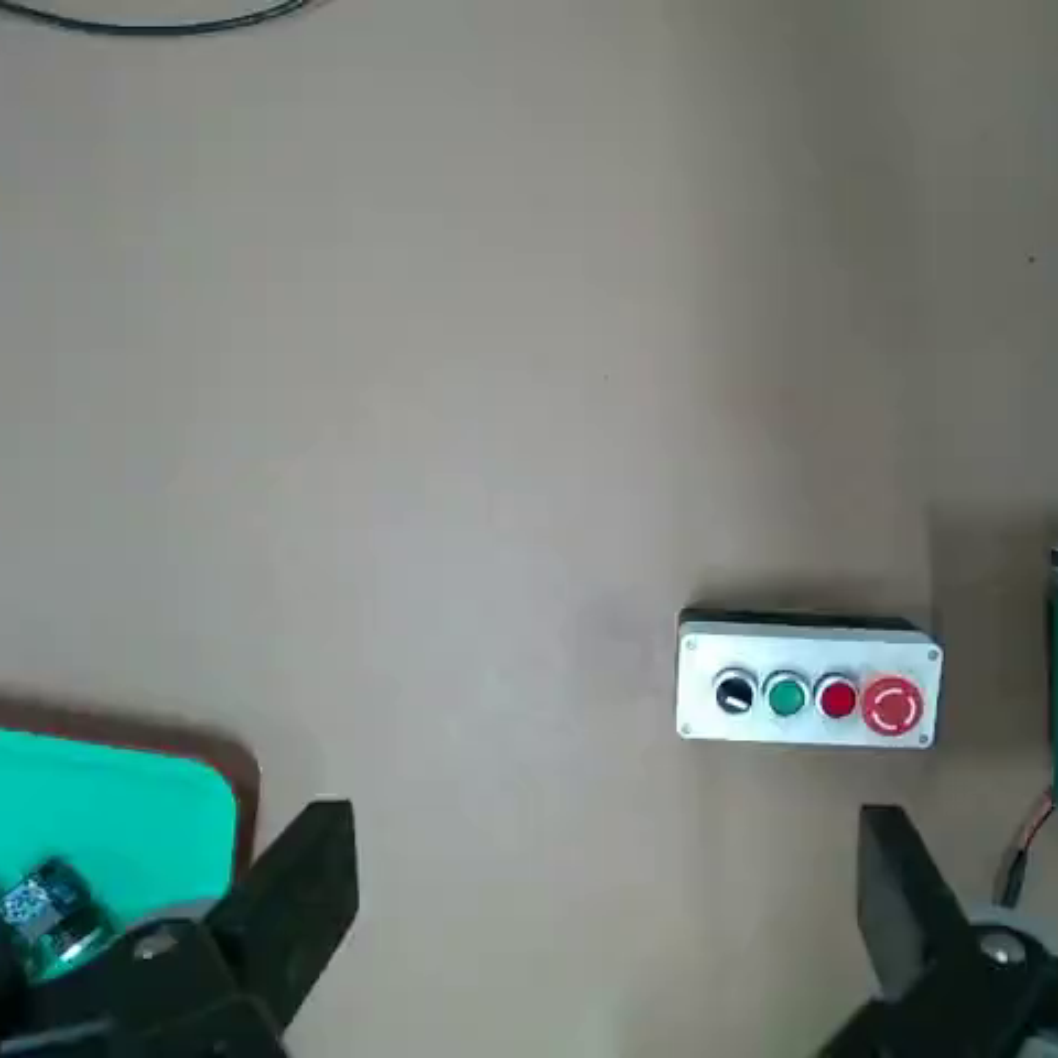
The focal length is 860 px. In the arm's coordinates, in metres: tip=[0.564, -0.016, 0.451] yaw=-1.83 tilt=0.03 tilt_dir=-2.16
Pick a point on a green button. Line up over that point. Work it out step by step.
Green button: pixel (783, 695)
Going straight down, the gripper lands at: (639, 525)
Error right in the picture ≈ 0.092 m
Error up in the picture ≈ -0.101 m
Picture right, in the arm's axes = (cos(yaw), sin(yaw)) = (cos(-1.83), sin(-1.83)) = (-0.256, -0.967)
Picture up, in the arm's axes = (-sin(yaw), cos(yaw)) = (0.967, -0.256)
Move = error right · picture right + error up · picture up = 0.092 · (-0.256, -0.967) + (-0.101) · (0.967, -0.256) = (-0.121, -0.063) m
New position = tip + move = (0.564, -0.016) + (-0.121, -0.063) = (0.443, -0.079) m
Length of the move = √((-0.121)² + (-0.063)²) = 0.136 m
Lined up to begin with (within 0.02 m)? 0.136 ≥ 0.02, so no
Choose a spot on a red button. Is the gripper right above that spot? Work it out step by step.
Red button: pixel (891, 699)
Going straight down, the gripper lands at: (639, 525)
Error right in the picture ≈ 0.159 m
Error up in the picture ≈ -0.102 m
Picture right, in the arm's axes = (cos(yaw), sin(yaw)) = (cos(-1.83), sin(-1.83)) = (-0.256, -0.967)
Picture up, in the arm's axes = (-sin(yaw), cos(yaw)) = (0.967, -0.256)
Move = error right · picture right + error up · picture up = 0.159 · (-0.256, -0.967) + (-0.102) · (0.967, -0.256) = (-0.139, -0.128) m
New position = tip + move = (0.564, -0.016) + (-0.139, -0.128) = (0.425, -0.144) m
Length of the move = √((-0.139)² + (-0.128)²) = 0.189 m
Lined up (within 0.02 m)? 0.189 ≥ 0.02, so no
